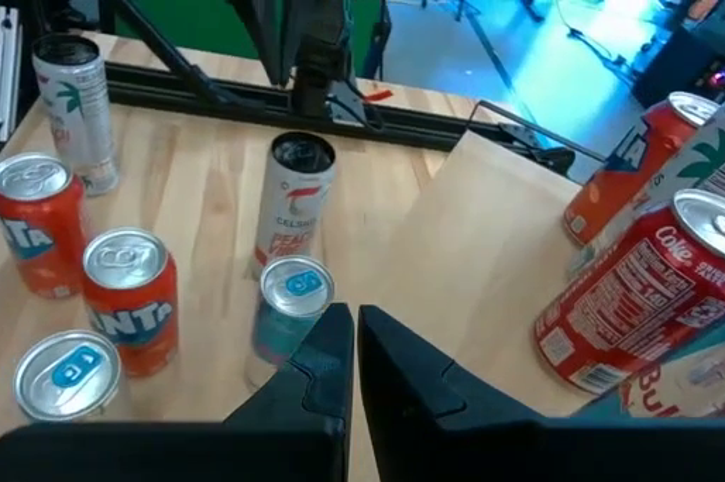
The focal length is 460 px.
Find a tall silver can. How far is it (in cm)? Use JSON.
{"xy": [66, 58], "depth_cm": 39.9}
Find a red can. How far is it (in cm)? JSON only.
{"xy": [687, 265], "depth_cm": 20.5}
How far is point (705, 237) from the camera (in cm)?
20.4
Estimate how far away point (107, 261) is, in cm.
30.6
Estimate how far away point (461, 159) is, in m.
0.433
